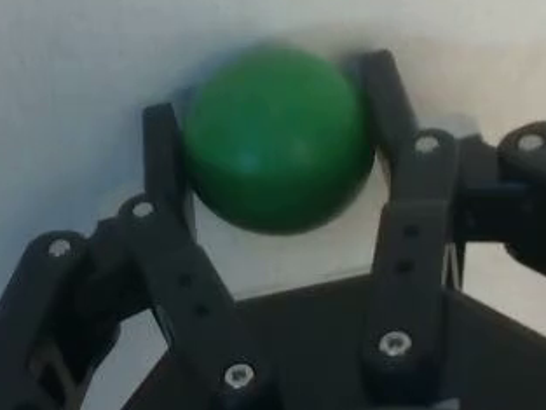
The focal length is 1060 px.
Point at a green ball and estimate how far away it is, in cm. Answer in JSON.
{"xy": [276, 142], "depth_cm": 22.4}
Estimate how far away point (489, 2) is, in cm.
24.5
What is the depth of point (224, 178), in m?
0.232
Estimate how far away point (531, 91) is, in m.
0.259
